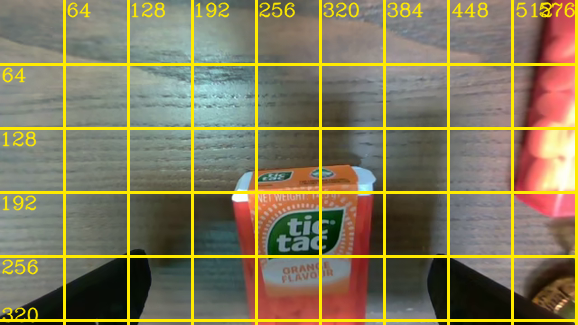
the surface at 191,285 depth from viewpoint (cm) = 10.6
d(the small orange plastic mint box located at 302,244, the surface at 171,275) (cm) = 5.4
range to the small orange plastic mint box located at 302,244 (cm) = 8.1
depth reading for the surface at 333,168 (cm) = 9.0
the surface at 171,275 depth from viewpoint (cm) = 10.5
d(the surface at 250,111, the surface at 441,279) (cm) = 7.4
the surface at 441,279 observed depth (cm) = 8.5
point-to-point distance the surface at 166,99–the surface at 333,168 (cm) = 5.4
